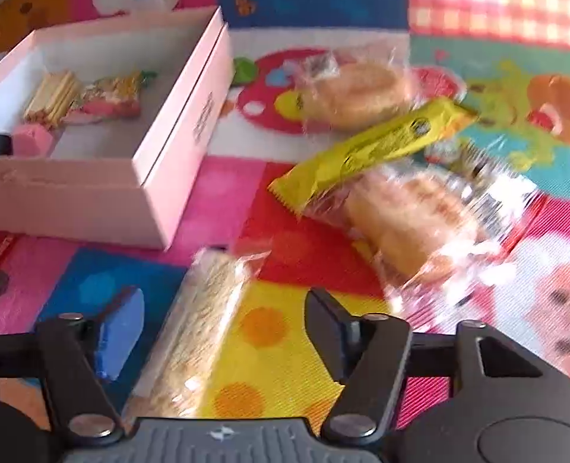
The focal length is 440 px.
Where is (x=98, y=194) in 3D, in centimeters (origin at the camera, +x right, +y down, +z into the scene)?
(-10.0, -1.9, 22.3)

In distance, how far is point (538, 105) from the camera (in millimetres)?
326

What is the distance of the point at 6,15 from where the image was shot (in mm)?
474

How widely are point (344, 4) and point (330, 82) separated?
6.47 inches

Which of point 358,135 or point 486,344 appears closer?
point 486,344

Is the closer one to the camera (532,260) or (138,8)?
(532,260)

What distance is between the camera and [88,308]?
0.761 feet

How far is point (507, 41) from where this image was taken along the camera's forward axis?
14.64 inches

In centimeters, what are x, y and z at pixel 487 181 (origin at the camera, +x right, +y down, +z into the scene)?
(12.6, -2.8, 25.2)

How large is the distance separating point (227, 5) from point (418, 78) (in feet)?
0.725

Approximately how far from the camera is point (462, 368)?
0.251 feet

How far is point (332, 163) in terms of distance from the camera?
26.5cm

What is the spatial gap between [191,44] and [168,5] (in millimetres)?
130

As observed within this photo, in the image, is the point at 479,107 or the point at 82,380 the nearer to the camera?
the point at 82,380

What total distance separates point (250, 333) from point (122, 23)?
29.2cm

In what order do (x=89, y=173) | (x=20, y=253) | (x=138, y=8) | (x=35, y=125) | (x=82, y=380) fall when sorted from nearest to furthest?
(x=82, y=380)
(x=89, y=173)
(x=20, y=253)
(x=35, y=125)
(x=138, y=8)

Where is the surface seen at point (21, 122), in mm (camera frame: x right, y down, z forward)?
(-243, -98, 349)

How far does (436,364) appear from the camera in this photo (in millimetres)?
90

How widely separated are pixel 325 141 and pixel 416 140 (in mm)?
67

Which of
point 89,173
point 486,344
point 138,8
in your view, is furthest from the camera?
point 138,8

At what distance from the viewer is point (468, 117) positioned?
0.920ft

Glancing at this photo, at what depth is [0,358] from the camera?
0.075 m

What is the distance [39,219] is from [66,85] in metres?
0.174
